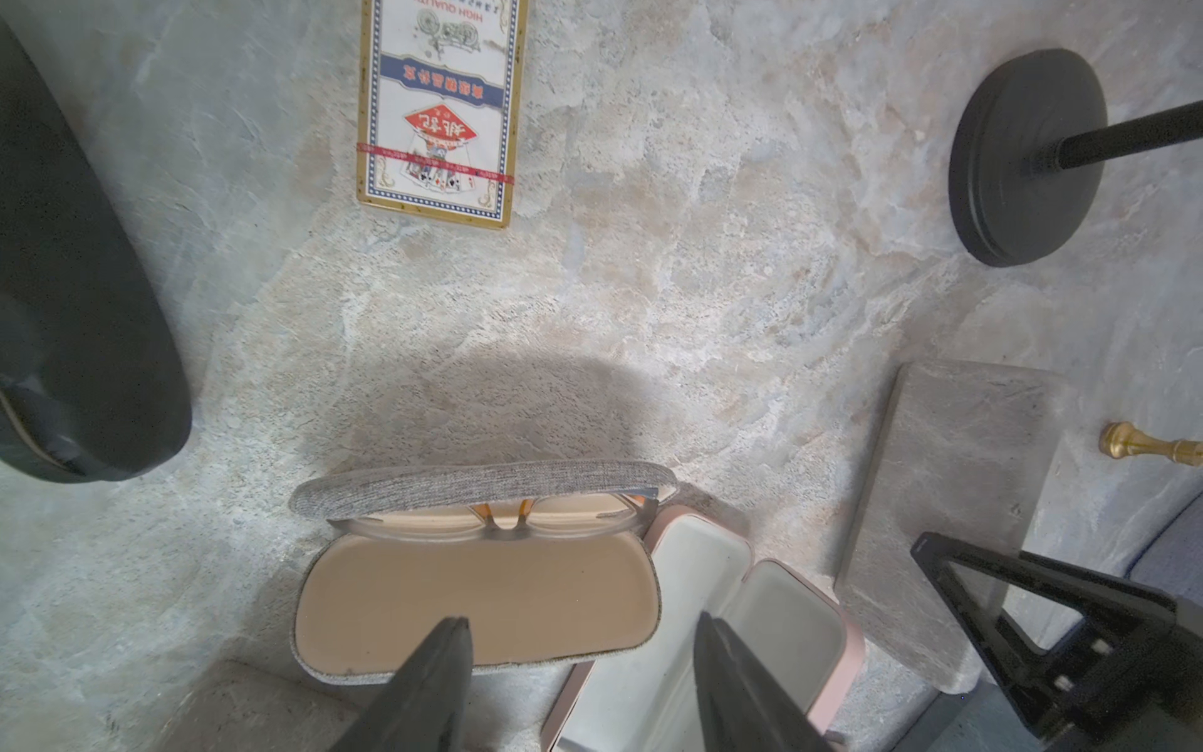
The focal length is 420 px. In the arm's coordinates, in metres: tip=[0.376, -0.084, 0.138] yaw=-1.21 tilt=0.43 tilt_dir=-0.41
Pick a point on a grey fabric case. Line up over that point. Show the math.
Grey fabric case: at (470, 599)
Spot straight below the gripper: (527, 500)
Error right in the image: about -0.023 m
Error up in the image: about -0.050 m
Image right, in the arm's axes = (cos(yaw), sin(yaw)) = (cos(-1.21), sin(-1.21)) = (0.353, -0.936)
Image up, in the arm's axes = (-sin(yaw), cos(yaw)) = (0.936, 0.353)
Move = error right * image right + error up * image up = -0.023 * (0.353, -0.936) + (-0.050) * (0.936, 0.353) = (-0.055, 0.004) m
Goal = tip + move = (0.376, -0.084) + (-0.055, 0.004) = (0.321, -0.080) m
Length of the move = sqrt((-0.055)^2 + 0.004^2) = 0.055 m
Lined up before moving (within 0.02 m)? 0.055 >= 0.02, so no
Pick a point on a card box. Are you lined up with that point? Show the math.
Card box: at (435, 110)
Spot straight below the gripper: (527, 500)
Error right in the image: about -0.027 m
Error up in the image: about 0.141 m
Image right, in the arm's axes = (cos(yaw), sin(yaw)) = (cos(-1.21), sin(-1.21)) = (0.353, -0.936)
Image up, in the arm's axes = (-sin(yaw), cos(yaw)) = (0.936, 0.353)
Move = error right * image right + error up * image up = -0.027 * (0.353, -0.936) + 0.141 * (0.936, 0.353) = (0.122, 0.075) m
Goal = tip + move = (0.376, -0.084) + (0.122, 0.075) = (0.498, -0.009) m
Length of the move = sqrt(0.122^2 + 0.075^2) = 0.143 m
Lined up (within 0.02 m)? 0.143 >= 0.02, so no
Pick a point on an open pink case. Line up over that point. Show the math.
Open pink case: at (703, 586)
Spot straight below the gripper: (527, 500)
Error right in the image: about 0.112 m
Error up in the image: about -0.084 m
Image right, in the arm's axes = (cos(yaw), sin(yaw)) = (cos(-1.21), sin(-1.21)) = (0.353, -0.936)
Image up, in the arm's axes = (-sin(yaw), cos(yaw)) = (0.936, 0.353)
Move = error right * image right + error up * image up = 0.112 * (0.353, -0.936) + (-0.084) * (0.936, 0.353) = (-0.039, -0.134) m
Goal = tip + move = (0.376, -0.084) + (-0.039, -0.134) = (0.337, -0.218) m
Length of the move = sqrt((-0.039)^2 + (-0.134)^2) = 0.140 m
Lined up before moving (within 0.02 m)? 0.140 >= 0.02, so no
